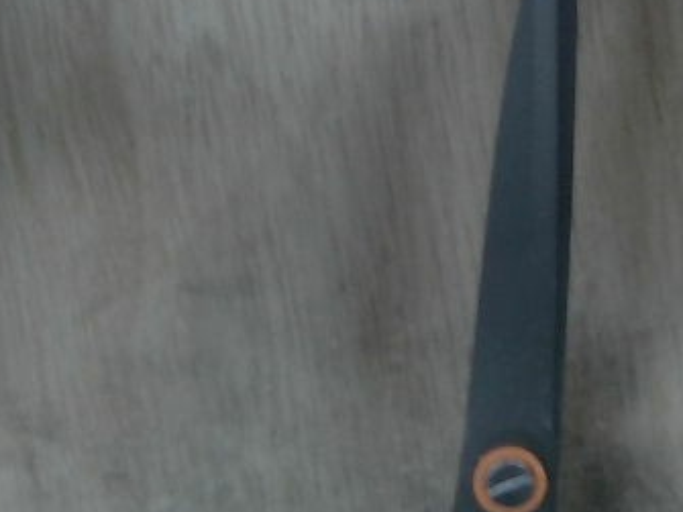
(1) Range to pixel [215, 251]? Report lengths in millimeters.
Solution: 157 millimetres.
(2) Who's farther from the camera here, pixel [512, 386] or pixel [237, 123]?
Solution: Pixel [237, 123].
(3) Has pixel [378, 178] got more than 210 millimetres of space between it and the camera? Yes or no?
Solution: No.
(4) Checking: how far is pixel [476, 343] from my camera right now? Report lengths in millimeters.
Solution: 125 millimetres.
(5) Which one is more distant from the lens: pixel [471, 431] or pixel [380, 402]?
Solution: Pixel [380, 402].
